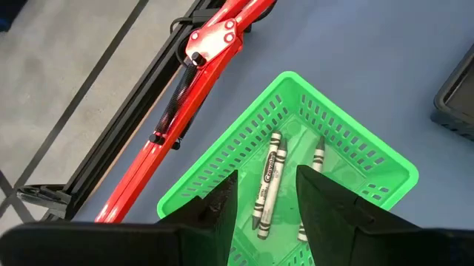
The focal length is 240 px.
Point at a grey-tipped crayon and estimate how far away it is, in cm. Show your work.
Location: (275, 137)
Edges: (252, 229), (277, 130)
Apparent span = √((277 - 252)² + (229 - 130)²) = 102 px
Physical span ≈ 9.3 cm
Depth = focal length × physical span / apparent span = 240 × 9.3 / 102 = 21.9 cm
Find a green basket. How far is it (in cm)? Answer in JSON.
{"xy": [364, 165], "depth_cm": 18.9}
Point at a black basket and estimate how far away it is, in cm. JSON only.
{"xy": [453, 114], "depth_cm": 14.7}
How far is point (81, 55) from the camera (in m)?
1.652
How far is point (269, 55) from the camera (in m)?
0.252
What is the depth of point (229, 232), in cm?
8.4
